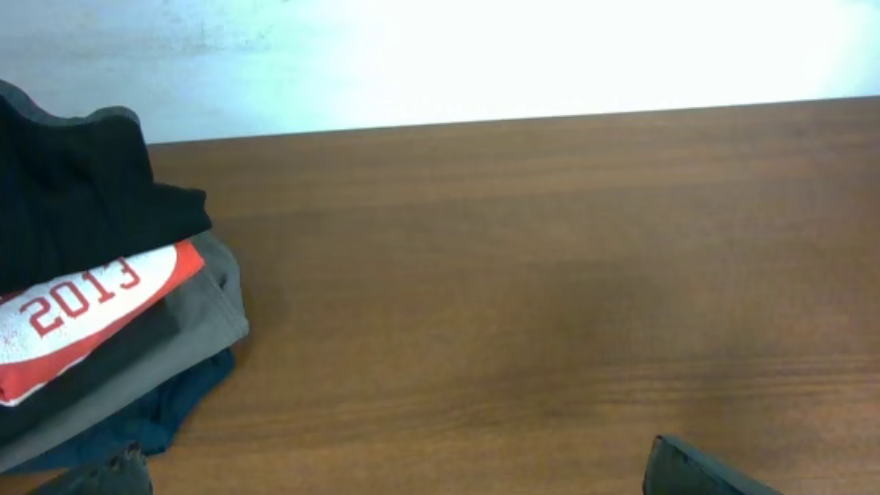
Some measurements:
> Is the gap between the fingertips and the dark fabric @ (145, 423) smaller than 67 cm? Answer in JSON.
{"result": true}
